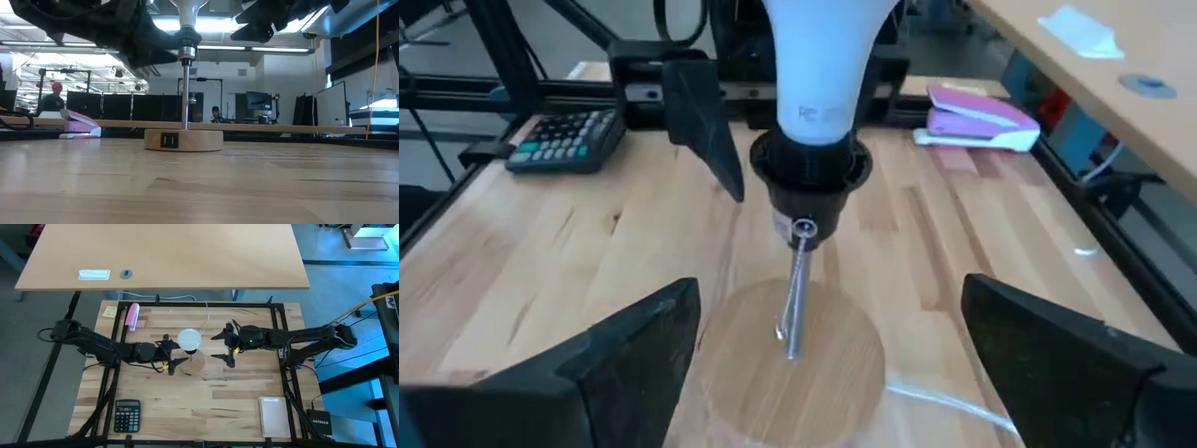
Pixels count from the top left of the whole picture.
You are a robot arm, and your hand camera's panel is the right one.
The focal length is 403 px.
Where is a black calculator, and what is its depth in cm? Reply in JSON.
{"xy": [565, 134], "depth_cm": 48.1}
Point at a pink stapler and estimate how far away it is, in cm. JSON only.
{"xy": [984, 118], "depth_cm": 51.9}
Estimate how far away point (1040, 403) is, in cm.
7.8
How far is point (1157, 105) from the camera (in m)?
0.528
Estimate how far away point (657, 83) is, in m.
0.227
